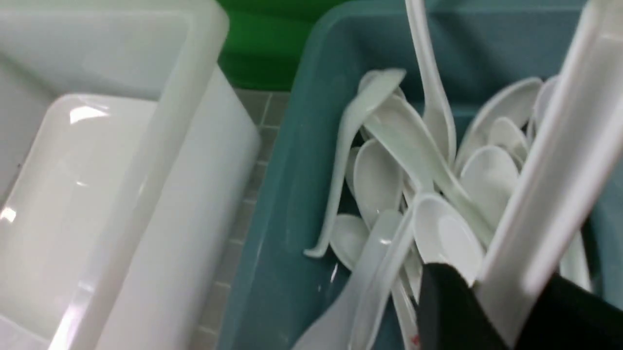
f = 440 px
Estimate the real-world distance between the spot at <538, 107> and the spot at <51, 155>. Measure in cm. 46.6 cm
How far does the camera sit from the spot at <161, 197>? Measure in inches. 12.2 in
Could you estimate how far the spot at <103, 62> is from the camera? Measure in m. 0.421 m
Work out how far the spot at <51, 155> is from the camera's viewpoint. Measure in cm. 47.1 cm
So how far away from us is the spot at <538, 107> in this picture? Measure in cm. 30.0 cm
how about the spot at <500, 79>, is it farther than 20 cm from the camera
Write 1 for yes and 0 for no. 1
